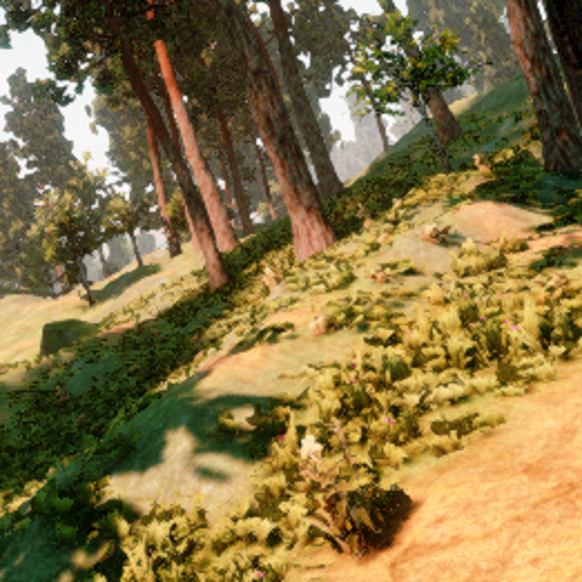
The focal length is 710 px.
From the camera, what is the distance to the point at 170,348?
76.1 ft

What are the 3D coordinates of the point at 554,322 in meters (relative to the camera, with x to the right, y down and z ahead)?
(2.48, 0.20, 8.09)

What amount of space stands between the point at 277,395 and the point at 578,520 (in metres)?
4.02

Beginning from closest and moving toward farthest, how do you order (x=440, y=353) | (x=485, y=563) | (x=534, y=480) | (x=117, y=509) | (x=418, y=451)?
1. (x=485, y=563)
2. (x=534, y=480)
3. (x=418, y=451)
4. (x=117, y=509)
5. (x=440, y=353)

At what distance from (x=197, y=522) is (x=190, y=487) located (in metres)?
0.50

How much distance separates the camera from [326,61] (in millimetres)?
73031

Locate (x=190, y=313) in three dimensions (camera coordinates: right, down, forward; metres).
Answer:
(-3.64, 0.69, 25.50)

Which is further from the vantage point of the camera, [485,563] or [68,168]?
[68,168]

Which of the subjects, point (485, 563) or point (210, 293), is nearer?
point (485, 563)

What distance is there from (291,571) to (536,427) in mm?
2295

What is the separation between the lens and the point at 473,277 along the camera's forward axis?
11092mm

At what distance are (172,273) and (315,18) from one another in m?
44.7

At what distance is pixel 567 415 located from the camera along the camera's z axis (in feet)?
21.5

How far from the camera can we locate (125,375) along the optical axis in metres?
22.3

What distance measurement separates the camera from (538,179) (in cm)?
1667

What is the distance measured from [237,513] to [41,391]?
19343mm

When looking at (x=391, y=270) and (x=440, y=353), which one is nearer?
(x=440, y=353)

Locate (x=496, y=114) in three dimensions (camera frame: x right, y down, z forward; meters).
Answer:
(9.78, -8.98, 37.43)

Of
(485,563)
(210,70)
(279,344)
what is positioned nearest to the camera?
(485,563)

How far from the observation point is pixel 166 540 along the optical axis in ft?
22.6

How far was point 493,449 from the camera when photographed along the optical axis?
644 centimetres

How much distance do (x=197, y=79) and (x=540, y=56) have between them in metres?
38.4

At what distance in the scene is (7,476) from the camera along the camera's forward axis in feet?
59.9
